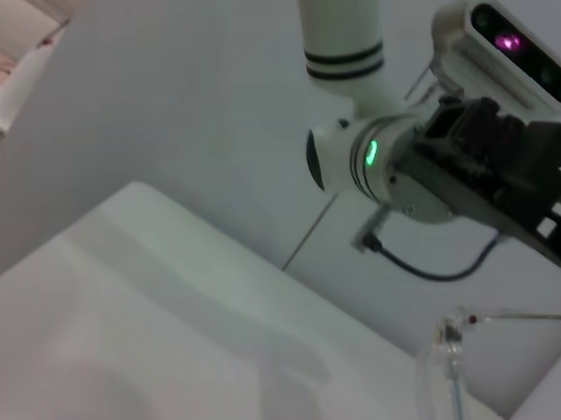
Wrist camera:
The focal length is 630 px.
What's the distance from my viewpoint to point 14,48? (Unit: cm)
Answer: I'd say 322.9 centimetres.
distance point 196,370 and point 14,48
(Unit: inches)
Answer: Just about 125.2 inches.
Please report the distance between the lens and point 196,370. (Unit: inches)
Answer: Close to 18.4 inches.
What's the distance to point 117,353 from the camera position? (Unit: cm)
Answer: That's 42.6 centimetres.
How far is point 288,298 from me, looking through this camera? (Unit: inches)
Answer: The camera is 28.5 inches from point 288,298.
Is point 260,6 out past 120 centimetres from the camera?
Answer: No.
